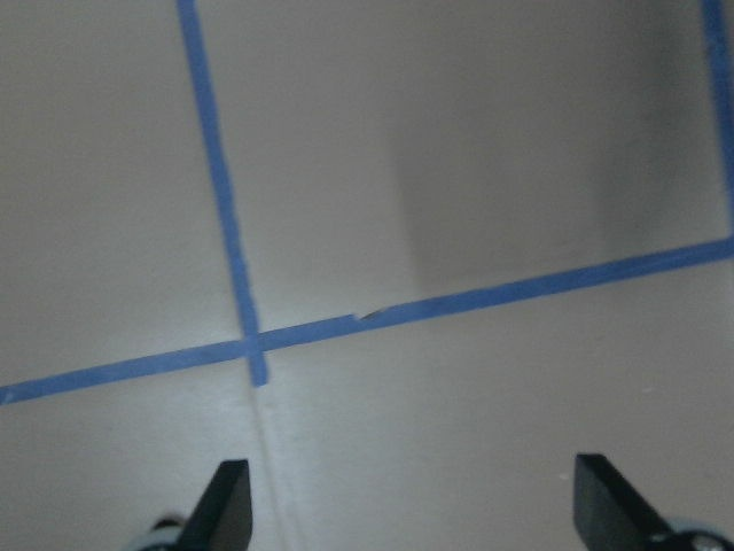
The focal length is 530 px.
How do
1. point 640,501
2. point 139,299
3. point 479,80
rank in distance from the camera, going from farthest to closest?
point 139,299 → point 479,80 → point 640,501

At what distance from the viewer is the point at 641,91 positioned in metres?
0.253

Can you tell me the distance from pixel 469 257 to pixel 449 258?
0.034 feet

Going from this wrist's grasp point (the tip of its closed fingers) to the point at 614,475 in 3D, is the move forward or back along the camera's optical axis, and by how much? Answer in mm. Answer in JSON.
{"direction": "back", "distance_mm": 31}

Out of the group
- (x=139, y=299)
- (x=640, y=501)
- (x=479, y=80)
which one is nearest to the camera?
(x=640, y=501)

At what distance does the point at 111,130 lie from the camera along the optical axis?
0.893ft

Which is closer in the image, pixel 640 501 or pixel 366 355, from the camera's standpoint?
pixel 640 501

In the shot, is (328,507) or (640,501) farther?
(328,507)

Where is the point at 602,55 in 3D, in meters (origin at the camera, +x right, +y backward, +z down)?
(0.111, -0.253, -0.105)

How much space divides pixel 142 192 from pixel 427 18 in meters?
0.166

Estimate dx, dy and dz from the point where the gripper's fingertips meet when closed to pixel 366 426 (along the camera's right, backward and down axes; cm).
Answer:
(-1.3, -11.9, 2.1)

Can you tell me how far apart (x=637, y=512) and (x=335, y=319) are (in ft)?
0.589

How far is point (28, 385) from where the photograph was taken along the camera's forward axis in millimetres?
289

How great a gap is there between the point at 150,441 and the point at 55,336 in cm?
7.6

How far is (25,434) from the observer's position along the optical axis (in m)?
0.292

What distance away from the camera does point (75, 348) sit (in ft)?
0.935

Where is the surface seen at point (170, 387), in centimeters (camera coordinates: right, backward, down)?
(-10.6, -28.4, 5.9)

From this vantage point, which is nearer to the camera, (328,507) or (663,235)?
(663,235)

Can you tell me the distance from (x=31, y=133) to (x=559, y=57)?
0.880ft

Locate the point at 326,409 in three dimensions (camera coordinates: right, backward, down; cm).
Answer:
(-2.3, -27.9, 7.0)

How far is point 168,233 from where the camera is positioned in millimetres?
276

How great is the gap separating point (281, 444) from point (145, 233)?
0.431 ft

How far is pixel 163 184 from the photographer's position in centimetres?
27.3

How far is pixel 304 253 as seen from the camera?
272 mm

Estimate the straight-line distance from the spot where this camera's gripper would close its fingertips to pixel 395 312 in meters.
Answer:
0.118

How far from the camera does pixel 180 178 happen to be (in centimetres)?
27.2

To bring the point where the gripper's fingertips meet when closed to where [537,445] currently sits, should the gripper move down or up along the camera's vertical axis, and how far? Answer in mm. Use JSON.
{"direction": "down", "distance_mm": 30}
